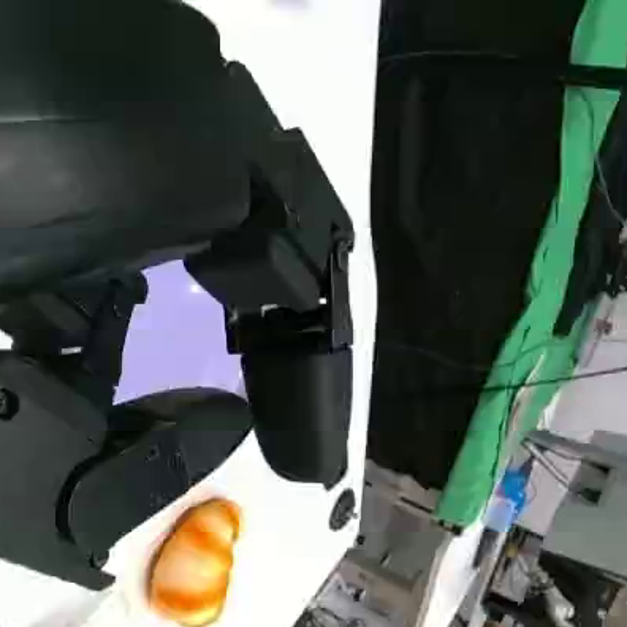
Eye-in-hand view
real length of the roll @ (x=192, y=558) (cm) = 9
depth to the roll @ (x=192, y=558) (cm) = 46
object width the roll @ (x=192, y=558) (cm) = 6
